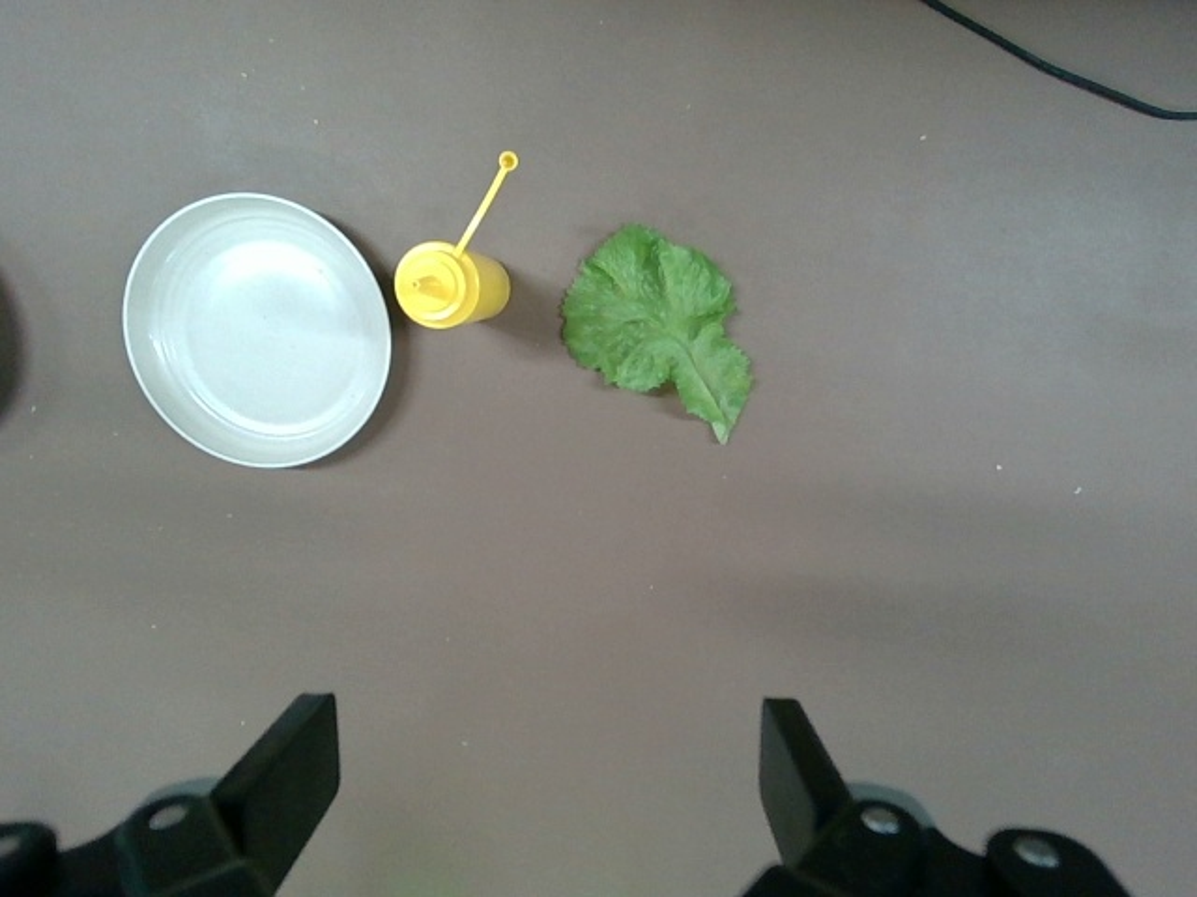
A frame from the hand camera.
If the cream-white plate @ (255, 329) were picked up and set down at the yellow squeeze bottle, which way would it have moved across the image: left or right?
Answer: Right
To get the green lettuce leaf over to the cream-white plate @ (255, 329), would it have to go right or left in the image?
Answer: Left
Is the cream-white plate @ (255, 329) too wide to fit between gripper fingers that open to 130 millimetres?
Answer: Yep
